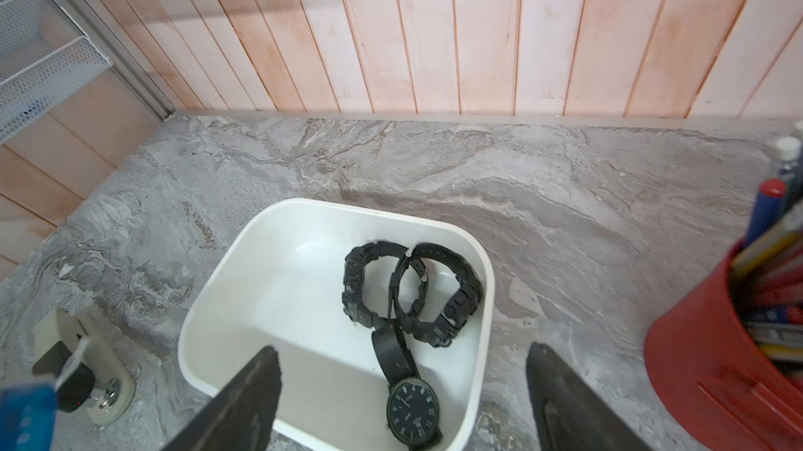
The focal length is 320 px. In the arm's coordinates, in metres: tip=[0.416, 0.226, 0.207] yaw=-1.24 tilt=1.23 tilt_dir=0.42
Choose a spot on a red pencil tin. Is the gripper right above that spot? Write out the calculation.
Red pencil tin: at (723, 391)
Going straight down, the gripper lands at: (457, 432)
Offset right in the picture ≈ 0.142 m
Offset up in the picture ≈ 0.015 m
Picture right, in the arm's axes = (cos(yaw), sin(yaw)) = (cos(-1.24), sin(-1.24)) = (0.325, -0.946)
Picture up, in the arm's axes = (-sin(yaw), cos(yaw)) = (0.946, 0.325)
Move = offset right · picture right + offset up · picture up = 0.142 · (0.325, -0.946) + 0.015 · (0.946, 0.325) = (0.060, -0.129) m
New position = tip + move = (0.416, 0.226) + (0.060, -0.129) = (0.476, 0.097) m
Distance to move = √(0.060² + (-0.129)²) = 0.142 m
Lined up (within 0.02 m)? 0.142 ≥ 0.02, so no
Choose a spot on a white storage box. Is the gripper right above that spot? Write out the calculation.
White storage box: at (269, 296)
Going straight down, the gripper lands at: (457, 432)
Offset right in the picture ≈ -0.187 m
Offset up in the picture ≈ 0.114 m
Picture right, in the arm's axes = (cos(yaw), sin(yaw)) = (cos(-1.24), sin(-1.24)) = (0.325, -0.946)
Picture up, in the arm's axes = (-sin(yaw), cos(yaw)) = (0.946, 0.325)
Move = offset right · picture right + offset up · picture up = -0.187 · (0.325, -0.946) + 0.114 · (0.946, 0.325) = (0.047, 0.214) m
New position = tip + move = (0.416, 0.226) + (0.047, 0.214) = (0.463, 0.440) m
Distance to move = √(0.047² + 0.214²) = 0.219 m
Lined up (within 0.02 m)? 0.219 ≥ 0.02, so no
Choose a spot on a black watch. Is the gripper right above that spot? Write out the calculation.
Black watch: at (411, 395)
Going straight down, the gripper lands at: (457, 432)
Offset right in the picture ≈ -0.038 m
Offset up in the picture ≈ 0.028 m
Picture right, in the arm's axes = (cos(yaw), sin(yaw)) = (cos(-1.24), sin(-1.24)) = (0.325, -0.946)
Picture up, in the arm's axes = (-sin(yaw), cos(yaw)) = (0.946, 0.325)
Move = offset right · picture right + offset up · picture up = -0.038 · (0.325, -0.946) + 0.028 · (0.946, 0.325) = (0.014, 0.045) m
New position = tip + move = (0.416, 0.226) + (0.014, 0.045) = (0.430, 0.271) m
Distance to move = √(0.014² + 0.045²) = 0.047 m
Lined up (within 0.02 m)? 0.047 ≥ 0.02, so no
